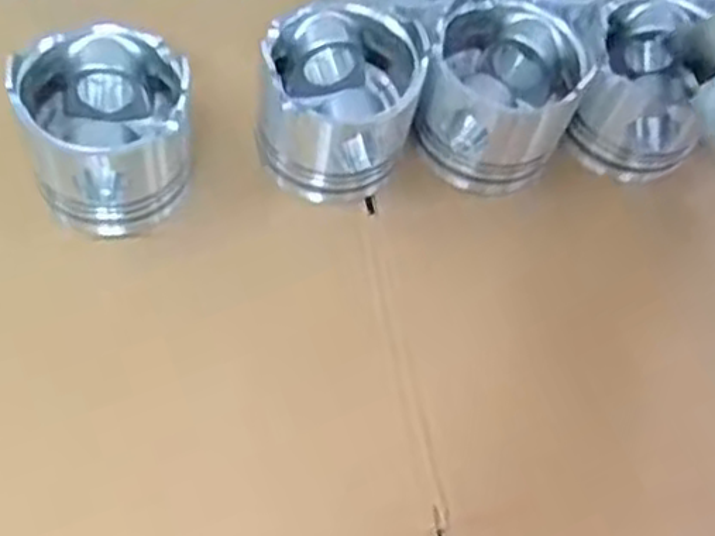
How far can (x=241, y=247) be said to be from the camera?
1.749 feet

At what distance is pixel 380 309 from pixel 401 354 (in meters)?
0.030

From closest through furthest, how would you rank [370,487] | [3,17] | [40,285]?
[370,487]
[40,285]
[3,17]

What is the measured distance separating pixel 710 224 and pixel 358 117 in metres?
0.253

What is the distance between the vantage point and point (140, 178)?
1.657 feet

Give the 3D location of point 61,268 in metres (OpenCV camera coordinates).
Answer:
(-0.177, 0.000, 0.530)

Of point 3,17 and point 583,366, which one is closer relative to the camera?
point 583,366

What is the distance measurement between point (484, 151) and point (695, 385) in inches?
7.23

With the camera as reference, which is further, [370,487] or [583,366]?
[583,366]

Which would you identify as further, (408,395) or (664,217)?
(664,217)

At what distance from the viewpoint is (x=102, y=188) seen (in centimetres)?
48.0

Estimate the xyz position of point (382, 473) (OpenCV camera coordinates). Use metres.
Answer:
(0.013, 0.108, 0.474)

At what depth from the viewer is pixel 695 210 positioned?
0.603 metres

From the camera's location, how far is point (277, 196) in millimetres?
551

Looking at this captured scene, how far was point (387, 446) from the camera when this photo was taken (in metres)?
0.480

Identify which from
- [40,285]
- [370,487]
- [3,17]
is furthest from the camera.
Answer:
[3,17]

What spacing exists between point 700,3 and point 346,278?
0.969 ft

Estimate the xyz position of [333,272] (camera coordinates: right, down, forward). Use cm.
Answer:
(-1.4, 0.3, 51.9)

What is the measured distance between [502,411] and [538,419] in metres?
0.020

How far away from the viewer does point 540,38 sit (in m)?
0.544

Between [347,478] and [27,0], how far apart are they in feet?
1.292

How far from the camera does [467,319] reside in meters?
0.543

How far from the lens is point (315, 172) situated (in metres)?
0.539
